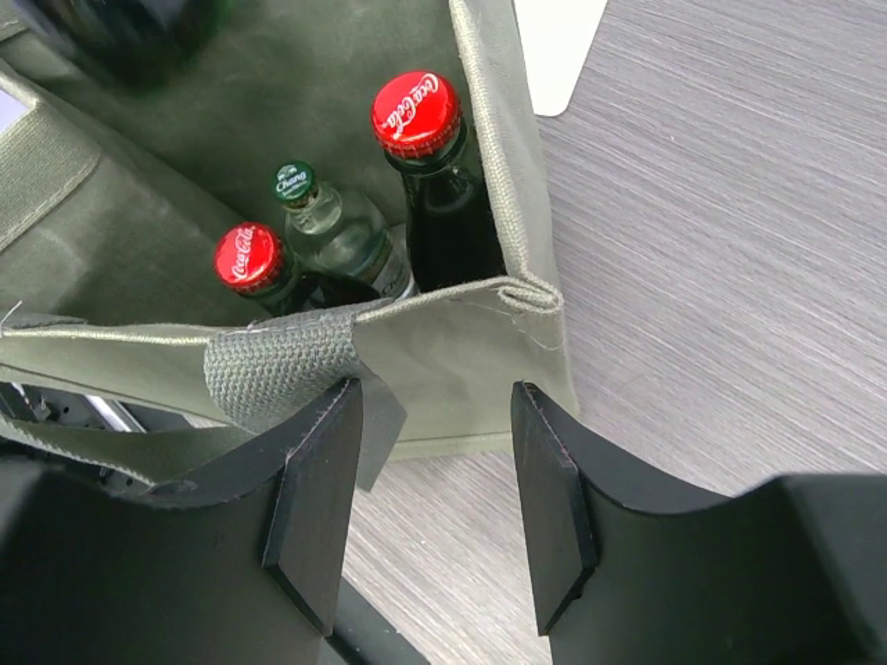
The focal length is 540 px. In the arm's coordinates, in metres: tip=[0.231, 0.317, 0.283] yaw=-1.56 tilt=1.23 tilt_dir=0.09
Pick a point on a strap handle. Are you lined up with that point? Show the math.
Strap handle: at (279, 367)
Where the gripper would land if lowered straight down: (522, 478)
Offset right in the picture ≈ -0.037 m
Offset up in the picture ≈ 0.004 m
Picture right, in the arm's axes = (cos(yaw), sin(yaw)) = (cos(-1.56), sin(-1.56)) = (0.011, -1.000)
Picture up, in the arm's axes = (-sin(yaw), cos(yaw)) = (1.000, 0.011)
Move = offset right · picture right + offset up · picture up = -0.037 · (0.011, -1.000) + 0.004 · (1.000, 0.011) = (0.004, 0.037) m
Target = tip + move = (0.231, 0.317) + (0.004, 0.037) = (0.235, 0.354) m
Distance to move = √(0.004² + 0.037²) = 0.037 m
Lined up (within 0.02 m)? 0.037 ≥ 0.02, so no
